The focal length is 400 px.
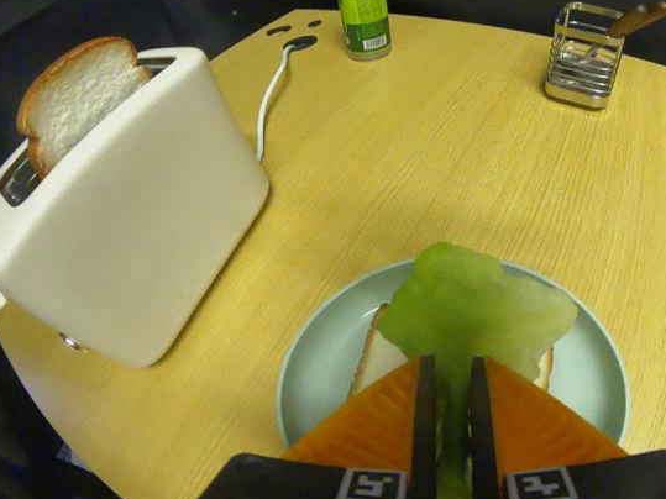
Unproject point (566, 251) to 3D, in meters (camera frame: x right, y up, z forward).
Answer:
(0.173, -0.005, 0.269)

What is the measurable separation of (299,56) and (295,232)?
384mm

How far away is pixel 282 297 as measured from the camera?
309 mm

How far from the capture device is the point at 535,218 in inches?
11.60

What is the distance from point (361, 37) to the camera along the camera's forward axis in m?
0.466

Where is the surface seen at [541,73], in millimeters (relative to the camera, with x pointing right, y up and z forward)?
(249, 254, 411)

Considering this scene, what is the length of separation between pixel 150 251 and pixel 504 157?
0.314m

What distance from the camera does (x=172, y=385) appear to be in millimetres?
279

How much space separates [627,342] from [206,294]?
319 millimetres

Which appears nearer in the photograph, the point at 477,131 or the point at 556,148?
the point at 556,148

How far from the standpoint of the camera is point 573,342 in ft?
0.703

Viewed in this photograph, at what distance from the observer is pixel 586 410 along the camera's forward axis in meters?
0.190

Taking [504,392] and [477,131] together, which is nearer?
[504,392]

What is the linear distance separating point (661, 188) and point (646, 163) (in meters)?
0.039

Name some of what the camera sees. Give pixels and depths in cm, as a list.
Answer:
- plate (321, 361): 24.8 cm
- toaster (135, 208): 23.5 cm

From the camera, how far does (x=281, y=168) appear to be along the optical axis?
15.94 inches

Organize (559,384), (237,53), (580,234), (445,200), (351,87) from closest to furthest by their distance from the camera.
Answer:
(559,384) → (580,234) → (445,200) → (351,87) → (237,53)

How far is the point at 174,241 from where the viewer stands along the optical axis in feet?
0.893
